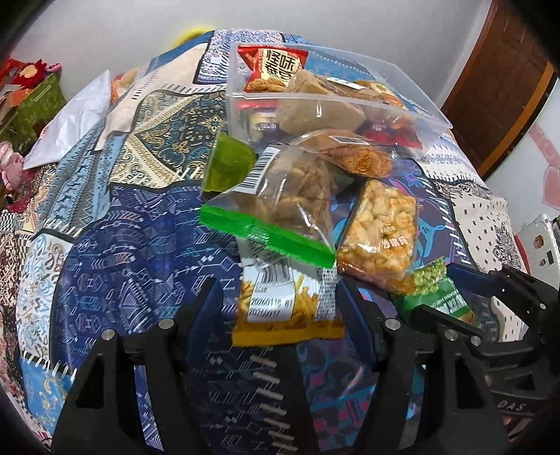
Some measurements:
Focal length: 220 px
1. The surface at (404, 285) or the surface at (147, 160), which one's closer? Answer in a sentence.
Measured from the camera, the closer of the surface at (147, 160) and the surface at (404, 285) is the surface at (404, 285).
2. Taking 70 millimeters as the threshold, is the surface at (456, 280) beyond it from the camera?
Yep
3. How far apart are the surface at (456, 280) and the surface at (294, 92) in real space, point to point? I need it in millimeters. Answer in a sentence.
The Euclidean distance from the surface at (456, 280) to the surface at (294, 92) measures 200 millimeters.
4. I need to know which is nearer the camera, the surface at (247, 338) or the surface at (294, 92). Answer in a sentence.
For the surface at (247, 338) versus the surface at (294, 92), closer to the camera is the surface at (247, 338).
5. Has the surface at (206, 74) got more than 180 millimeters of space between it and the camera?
Yep
